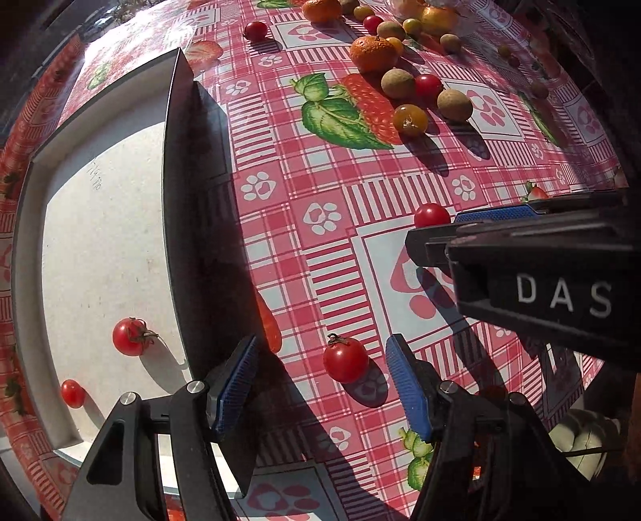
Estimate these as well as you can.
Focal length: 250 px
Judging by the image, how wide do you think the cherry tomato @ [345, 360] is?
0.022 metres

